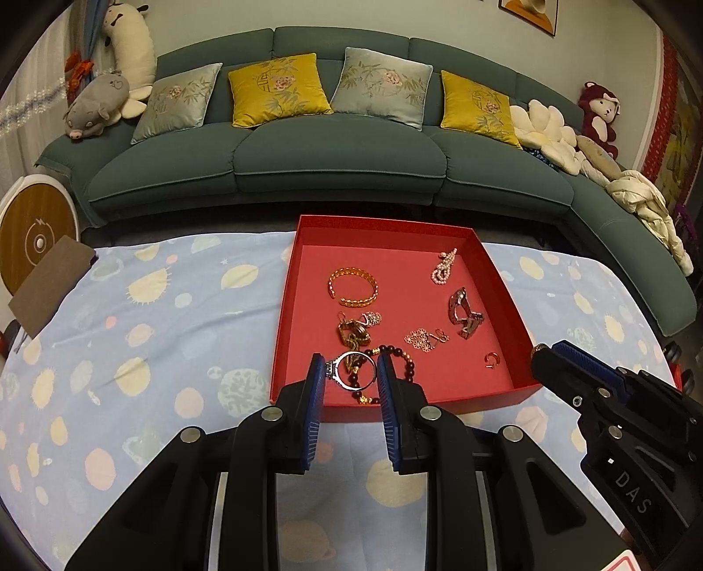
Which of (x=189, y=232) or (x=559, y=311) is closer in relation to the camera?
(x=559, y=311)

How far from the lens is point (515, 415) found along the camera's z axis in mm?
221

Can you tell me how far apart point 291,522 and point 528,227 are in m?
1.603

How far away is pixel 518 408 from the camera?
0.227 metres

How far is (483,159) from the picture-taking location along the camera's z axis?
0.833m

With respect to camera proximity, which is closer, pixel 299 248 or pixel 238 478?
pixel 238 478

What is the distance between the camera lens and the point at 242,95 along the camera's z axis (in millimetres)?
855

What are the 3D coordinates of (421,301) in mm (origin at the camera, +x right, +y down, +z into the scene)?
(81, 8, 317)

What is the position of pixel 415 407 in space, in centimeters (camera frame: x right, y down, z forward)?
(2.1, 3.7, 8.3)

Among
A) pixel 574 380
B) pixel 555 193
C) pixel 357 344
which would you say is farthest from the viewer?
pixel 555 193

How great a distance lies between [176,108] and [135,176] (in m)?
0.412

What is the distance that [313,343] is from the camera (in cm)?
26.4

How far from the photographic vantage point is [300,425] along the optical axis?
0.244 ft

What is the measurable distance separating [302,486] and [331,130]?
3.196 feet

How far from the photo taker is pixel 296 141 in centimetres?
76.3

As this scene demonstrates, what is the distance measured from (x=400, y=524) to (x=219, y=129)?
120.0 cm

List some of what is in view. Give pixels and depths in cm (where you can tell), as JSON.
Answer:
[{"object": "green sofa", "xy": [338, 154], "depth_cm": 76.2}, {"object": "blue planet-print cloth", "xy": [154, 333], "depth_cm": 24.5}, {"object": "beaded bracelet", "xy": [402, 354]}, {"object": "gold bangle", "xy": [353, 288]}, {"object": "brown card", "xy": [51, 281]}, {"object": "silver ring", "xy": [353, 387]}]

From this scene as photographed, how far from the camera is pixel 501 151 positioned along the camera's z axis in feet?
2.918
